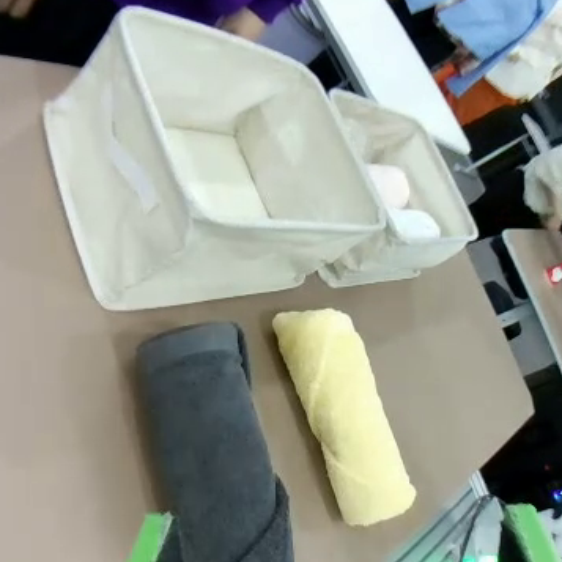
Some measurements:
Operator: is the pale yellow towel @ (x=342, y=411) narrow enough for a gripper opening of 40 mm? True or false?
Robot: false
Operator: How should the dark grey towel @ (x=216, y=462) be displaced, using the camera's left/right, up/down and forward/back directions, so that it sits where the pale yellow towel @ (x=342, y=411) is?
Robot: right: 90 mm, up: 24 mm and forward: 150 mm
